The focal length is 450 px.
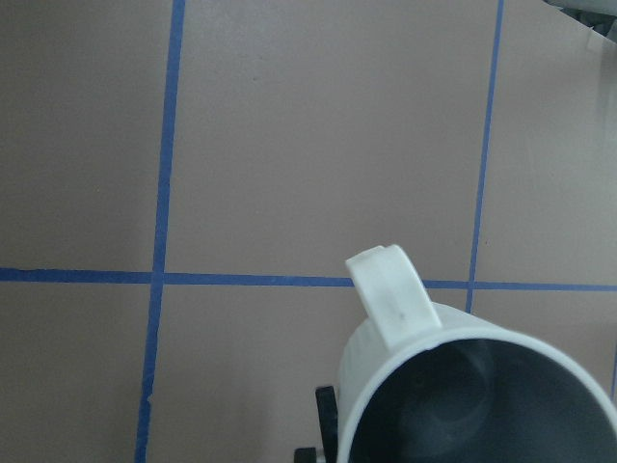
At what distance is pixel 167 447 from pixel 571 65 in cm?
72.7

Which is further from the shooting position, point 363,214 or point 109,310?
point 363,214

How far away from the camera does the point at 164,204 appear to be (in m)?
0.377

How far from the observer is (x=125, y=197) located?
1.186 feet

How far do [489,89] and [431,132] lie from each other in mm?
119

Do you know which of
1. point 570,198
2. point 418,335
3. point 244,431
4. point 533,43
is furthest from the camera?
point 570,198

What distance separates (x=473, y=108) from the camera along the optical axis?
0.561 metres

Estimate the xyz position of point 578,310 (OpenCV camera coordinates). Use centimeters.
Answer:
(43.0, 12.1, 71.3)

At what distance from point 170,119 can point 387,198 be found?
244mm

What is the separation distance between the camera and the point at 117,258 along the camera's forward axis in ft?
1.184

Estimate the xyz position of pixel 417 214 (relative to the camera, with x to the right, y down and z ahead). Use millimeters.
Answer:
(127, -23, 524)

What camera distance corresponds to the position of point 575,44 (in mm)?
664

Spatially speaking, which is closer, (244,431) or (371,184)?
(244,431)

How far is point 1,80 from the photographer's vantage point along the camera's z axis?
0.315 metres

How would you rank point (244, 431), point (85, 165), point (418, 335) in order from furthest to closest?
point (244, 431), point (85, 165), point (418, 335)

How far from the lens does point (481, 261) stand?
0.586 m

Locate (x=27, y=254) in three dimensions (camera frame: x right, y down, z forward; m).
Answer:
(-0.207, 0.015, 0.329)

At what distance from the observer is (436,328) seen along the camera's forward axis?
0.154m

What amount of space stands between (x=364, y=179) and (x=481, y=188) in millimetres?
188

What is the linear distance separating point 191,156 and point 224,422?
0.244 m

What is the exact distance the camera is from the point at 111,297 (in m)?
0.360

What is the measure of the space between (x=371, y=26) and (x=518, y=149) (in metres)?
0.279

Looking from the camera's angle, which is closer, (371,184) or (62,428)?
(62,428)
